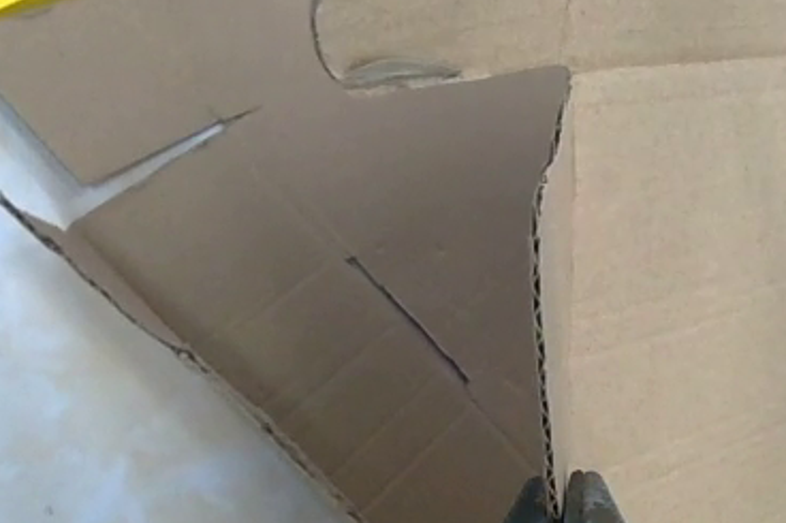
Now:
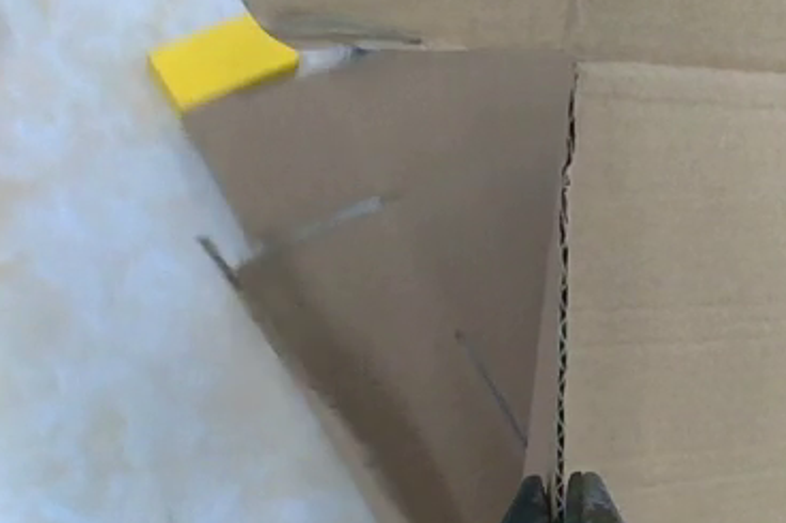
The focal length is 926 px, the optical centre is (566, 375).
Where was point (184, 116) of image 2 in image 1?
out of view
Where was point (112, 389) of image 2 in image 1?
out of view
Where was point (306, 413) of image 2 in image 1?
[188, 361]
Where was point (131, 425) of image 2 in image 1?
out of view
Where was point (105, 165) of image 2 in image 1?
out of view
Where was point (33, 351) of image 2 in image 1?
out of view
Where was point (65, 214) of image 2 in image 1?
out of view
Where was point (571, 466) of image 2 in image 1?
moved
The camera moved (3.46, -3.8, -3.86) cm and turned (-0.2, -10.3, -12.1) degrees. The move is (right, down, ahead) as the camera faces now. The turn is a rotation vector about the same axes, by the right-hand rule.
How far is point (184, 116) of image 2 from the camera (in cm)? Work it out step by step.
Match in image 1: out of view, so can't triangulate
Depth by eye ≈ 33.5 cm
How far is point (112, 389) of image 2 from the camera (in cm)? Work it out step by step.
Match in image 1: out of view, so can't triangulate
Depth by eye ≈ 31.6 cm
